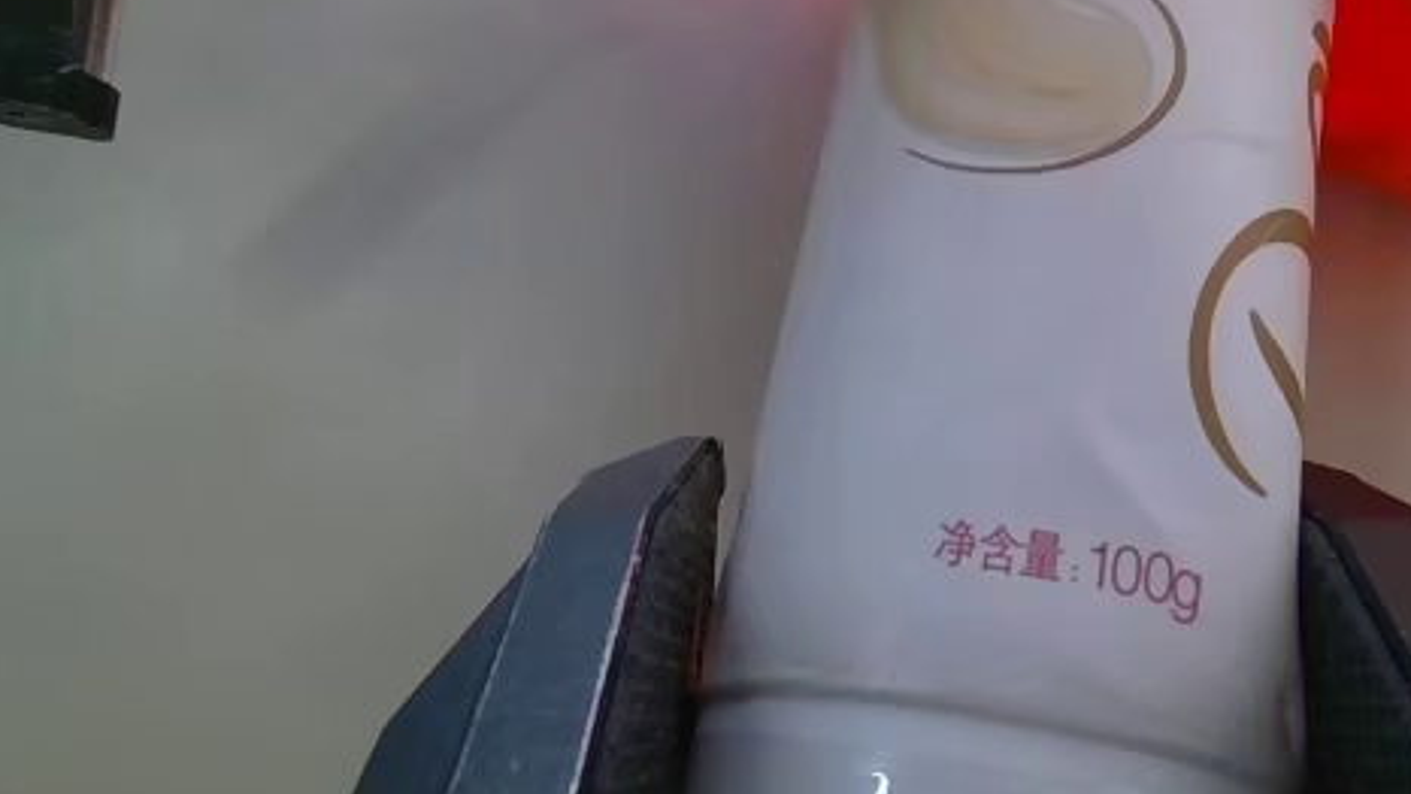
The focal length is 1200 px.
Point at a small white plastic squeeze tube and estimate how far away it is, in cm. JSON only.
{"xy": [1000, 753], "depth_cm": 6.9}
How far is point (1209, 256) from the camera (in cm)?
8.5
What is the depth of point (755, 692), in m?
0.08
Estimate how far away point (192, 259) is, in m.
0.14
